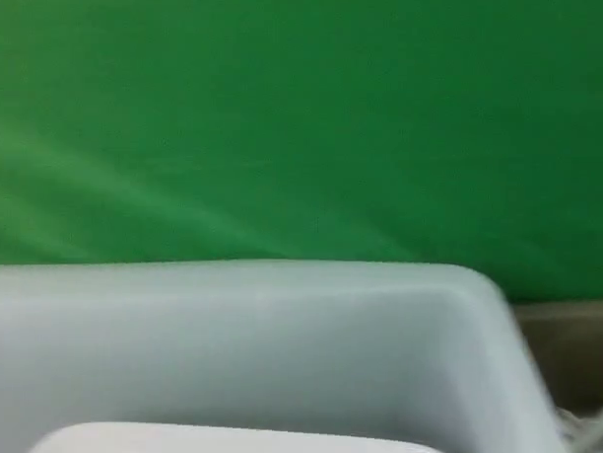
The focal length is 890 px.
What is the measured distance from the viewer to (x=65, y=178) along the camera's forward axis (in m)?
0.448

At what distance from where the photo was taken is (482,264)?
0.528m

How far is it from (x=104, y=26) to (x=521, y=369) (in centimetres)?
26.5

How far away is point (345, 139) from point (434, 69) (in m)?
0.057

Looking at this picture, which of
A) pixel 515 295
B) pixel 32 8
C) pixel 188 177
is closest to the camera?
pixel 32 8

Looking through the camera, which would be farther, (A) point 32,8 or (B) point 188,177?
(B) point 188,177

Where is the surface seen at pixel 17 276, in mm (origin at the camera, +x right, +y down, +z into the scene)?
(-139, 25, 469)

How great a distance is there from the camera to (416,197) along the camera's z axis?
1.590 ft

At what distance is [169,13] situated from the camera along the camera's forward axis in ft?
1.291

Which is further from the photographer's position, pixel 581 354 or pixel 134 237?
pixel 581 354

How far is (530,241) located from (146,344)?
226 millimetres

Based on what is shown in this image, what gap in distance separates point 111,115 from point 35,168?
0.047m

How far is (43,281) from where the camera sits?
46.5 centimetres

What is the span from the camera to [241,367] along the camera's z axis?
498 millimetres

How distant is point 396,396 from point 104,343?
0.171 m

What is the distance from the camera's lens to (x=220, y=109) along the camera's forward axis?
1.410ft

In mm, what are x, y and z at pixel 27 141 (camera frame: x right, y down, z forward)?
(-123, -38, 431)

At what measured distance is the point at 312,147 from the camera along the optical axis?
452mm

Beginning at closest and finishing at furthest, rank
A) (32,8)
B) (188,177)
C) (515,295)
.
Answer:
(32,8) → (188,177) → (515,295)

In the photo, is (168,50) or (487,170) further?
(487,170)

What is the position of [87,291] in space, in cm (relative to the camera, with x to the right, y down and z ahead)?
(-10.4, 3.2, 46.0)

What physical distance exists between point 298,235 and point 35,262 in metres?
0.133

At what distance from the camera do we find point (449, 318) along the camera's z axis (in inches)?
19.43
